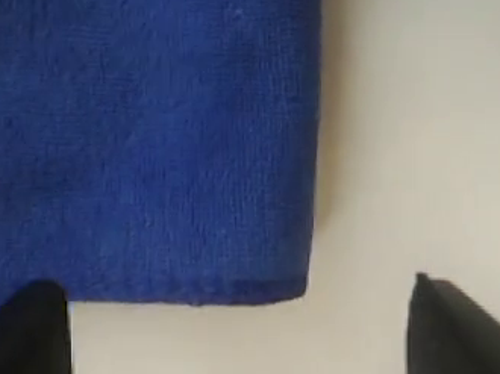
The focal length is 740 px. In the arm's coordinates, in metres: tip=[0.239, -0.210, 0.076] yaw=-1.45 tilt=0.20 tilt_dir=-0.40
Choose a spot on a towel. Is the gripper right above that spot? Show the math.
Towel: pixel (35, 17)
Spot straight below the gripper: (214, 232)
Gap right in the image ≈ -0.039 m
Gap up in the image ≈ 0.048 m
Image right, in the arm's axes = (cos(yaw), sin(yaw)) = (cos(-1.45), sin(-1.45)) = (0.121, -0.993)
Image up, in the arm's axes = (-sin(yaw), cos(yaw)) = (0.993, 0.121)
Move = gap right × image right + gap up × image up = -0.039 × (0.121, -0.993) + 0.048 × (0.993, 0.121) = (0.043, 0.045) m
Goal = tip + move = (0.239, -0.210) + (0.043, 0.045) = (0.282, -0.165) m
Distance to move = √(0.043² + 0.045²) = 0.062 m
Lined up (within 0.02 m)? 0.062 ≥ 0.02, so no
